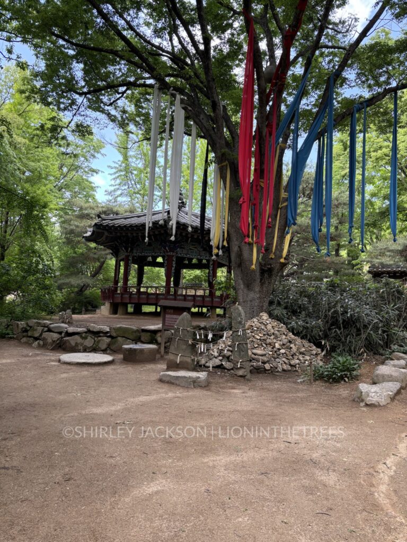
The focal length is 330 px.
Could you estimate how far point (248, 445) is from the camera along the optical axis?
2.84 m

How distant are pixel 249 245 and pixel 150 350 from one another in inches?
122

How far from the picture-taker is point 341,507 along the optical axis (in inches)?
77.4

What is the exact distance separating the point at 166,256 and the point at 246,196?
7.01 metres

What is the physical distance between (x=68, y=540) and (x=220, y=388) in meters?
3.55

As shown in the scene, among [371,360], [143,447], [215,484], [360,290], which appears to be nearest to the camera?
[215,484]

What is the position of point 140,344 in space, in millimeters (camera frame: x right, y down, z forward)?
(-1417, 1655, 7340)

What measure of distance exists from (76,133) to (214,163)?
167 inches

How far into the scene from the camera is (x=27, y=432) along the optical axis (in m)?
2.99

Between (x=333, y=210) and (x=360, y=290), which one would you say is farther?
(x=333, y=210)

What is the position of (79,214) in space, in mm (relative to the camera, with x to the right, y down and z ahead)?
(-5800, -2634, 15305)

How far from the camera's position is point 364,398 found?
4.12 m

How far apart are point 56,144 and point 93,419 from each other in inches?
327

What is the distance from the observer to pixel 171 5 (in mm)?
6605

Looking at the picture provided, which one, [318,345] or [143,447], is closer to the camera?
[143,447]

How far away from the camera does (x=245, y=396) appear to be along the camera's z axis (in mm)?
4633

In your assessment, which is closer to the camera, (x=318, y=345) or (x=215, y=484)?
(x=215, y=484)

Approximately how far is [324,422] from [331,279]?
19.2 ft

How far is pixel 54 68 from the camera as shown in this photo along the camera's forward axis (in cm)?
745

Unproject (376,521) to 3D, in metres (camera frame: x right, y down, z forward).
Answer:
(0.97, 1.41, 1.84)

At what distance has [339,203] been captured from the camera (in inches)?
506

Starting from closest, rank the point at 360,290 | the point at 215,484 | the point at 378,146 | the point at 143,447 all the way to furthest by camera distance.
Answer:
1. the point at 215,484
2. the point at 143,447
3. the point at 360,290
4. the point at 378,146

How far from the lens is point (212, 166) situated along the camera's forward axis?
9617mm
